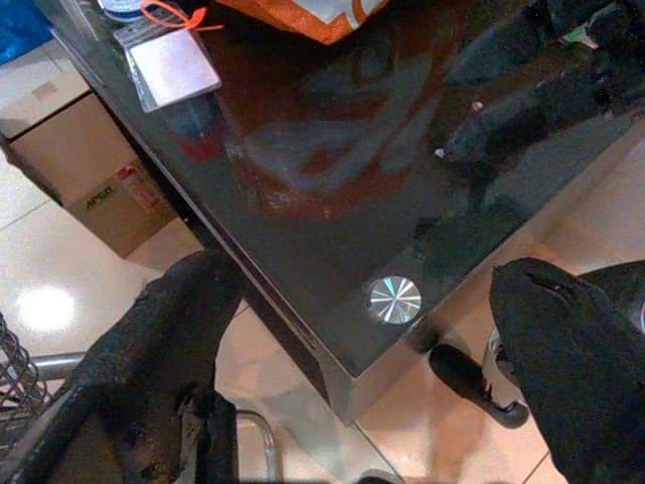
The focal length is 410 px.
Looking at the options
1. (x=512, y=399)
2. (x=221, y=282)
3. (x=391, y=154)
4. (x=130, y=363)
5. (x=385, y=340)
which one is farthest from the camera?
(x=512, y=399)

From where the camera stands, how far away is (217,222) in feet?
0.896

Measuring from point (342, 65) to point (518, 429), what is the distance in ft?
2.227

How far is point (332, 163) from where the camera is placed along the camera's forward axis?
282mm

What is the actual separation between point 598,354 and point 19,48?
1368mm

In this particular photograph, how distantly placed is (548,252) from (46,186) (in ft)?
3.016

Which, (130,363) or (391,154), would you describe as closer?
(130,363)

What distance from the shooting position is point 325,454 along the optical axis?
2.199ft

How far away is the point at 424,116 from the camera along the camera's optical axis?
295 millimetres

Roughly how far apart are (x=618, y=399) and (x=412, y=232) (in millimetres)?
197

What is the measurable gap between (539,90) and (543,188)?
89 millimetres

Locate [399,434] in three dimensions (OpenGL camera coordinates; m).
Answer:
(0.129, -0.337, -0.714)

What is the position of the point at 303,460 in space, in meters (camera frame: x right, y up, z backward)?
(-0.036, -0.361, -0.672)

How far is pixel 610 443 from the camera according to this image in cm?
6.1

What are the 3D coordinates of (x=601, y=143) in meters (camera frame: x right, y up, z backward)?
(0.190, 0.068, -0.279)

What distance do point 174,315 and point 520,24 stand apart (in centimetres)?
20.8

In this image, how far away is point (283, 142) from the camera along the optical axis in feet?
0.962

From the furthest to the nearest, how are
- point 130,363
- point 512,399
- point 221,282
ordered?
point 512,399 > point 221,282 > point 130,363

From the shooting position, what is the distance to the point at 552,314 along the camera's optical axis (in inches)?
3.07

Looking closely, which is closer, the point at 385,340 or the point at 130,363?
the point at 130,363

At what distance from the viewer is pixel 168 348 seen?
67mm

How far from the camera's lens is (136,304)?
0.238 feet

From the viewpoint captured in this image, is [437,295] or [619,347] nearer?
[619,347]
